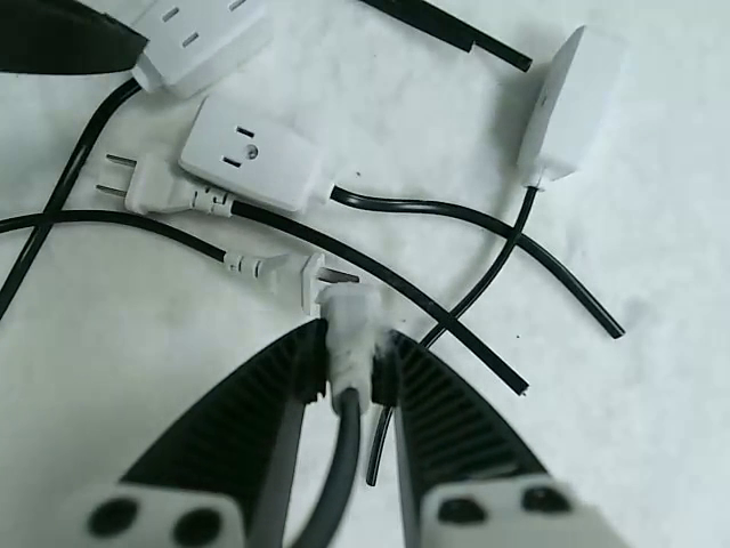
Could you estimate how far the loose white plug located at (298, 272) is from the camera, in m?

0.190 meters.

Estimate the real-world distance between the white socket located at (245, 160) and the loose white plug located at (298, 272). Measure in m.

0.044 meters.

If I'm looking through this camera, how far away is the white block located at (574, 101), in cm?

17.8 centimeters.

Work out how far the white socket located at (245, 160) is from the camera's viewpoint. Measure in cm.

18.5 centimeters.

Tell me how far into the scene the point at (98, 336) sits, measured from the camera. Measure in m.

0.202 meters.

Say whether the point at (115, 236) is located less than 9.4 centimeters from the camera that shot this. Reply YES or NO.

NO.

